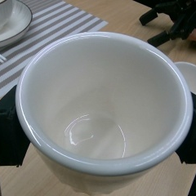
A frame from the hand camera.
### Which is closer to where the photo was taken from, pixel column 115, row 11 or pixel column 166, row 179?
pixel column 166, row 179

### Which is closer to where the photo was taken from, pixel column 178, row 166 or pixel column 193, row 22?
pixel column 178, row 166

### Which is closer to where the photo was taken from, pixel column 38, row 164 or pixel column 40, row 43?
pixel column 38, row 164

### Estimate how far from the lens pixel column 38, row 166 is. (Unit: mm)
218

